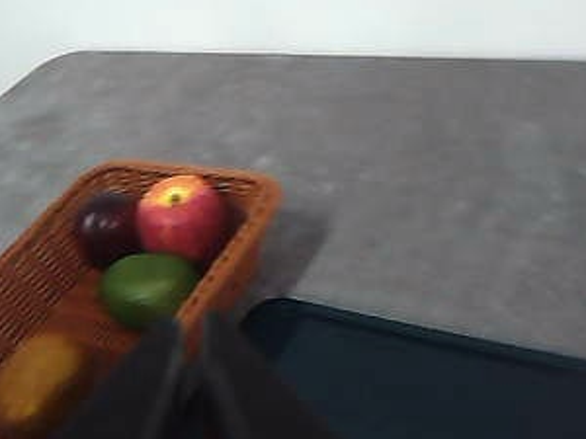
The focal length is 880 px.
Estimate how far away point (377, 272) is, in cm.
64.0
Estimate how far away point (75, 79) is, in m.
1.076
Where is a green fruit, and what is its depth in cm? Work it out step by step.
Position in the image: (149, 287)
Edges: (119, 322), (168, 254)
Span in pixels = √((168 - 119)² + (322 - 254)²) = 84 px
Real span ≈ 5.9 cm
Distance from the camera = focal length · real span / span in pixels = 880 · 5.9 / 84 = 61.8 cm
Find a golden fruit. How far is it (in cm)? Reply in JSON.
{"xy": [38, 379], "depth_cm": 56.1}
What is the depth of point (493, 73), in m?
0.820
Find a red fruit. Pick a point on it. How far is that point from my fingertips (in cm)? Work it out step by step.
Where the fingertips would meet: at (194, 343), depth ≈ 12.3 cm
Red fruit: at (182, 219), depth ≈ 63.8 cm
Ahead = object depth - fingertip depth = 63.8 - 12.3 = 51.5 cm
Right of the fingertips ≈ -0.5 cm
Down from the fingertips ≈ 3.4 cm
Total distance = √(ahead² + right² + down²) = √(51.5² + (-0.5)² + 3.4²) = 51.6 cm
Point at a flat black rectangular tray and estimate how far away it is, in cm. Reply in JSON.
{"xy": [465, 430], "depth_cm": 50.5}
